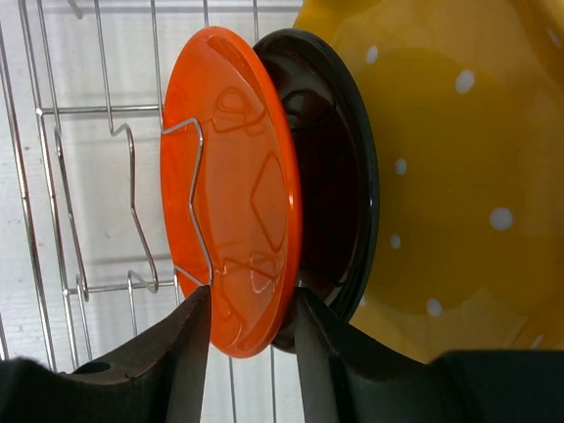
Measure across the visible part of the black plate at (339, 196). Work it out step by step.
Real span ≈ 10.8 cm
Edge pixels: (300, 29), (357, 305)
Span in pixels = √((357 - 300)² + (305 - 29)²) = 282 px
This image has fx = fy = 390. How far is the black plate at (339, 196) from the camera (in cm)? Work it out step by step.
Distance from the camera = focal length · real span / span in pixels = 390 · 10.8 / 282 = 14.9 cm
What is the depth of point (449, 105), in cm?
13.5
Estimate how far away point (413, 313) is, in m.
0.162
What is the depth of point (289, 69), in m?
0.162
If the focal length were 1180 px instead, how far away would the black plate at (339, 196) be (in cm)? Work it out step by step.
Distance from the camera = focal length · real span / span in pixels = 1180 · 10.8 / 282 = 45.2 cm
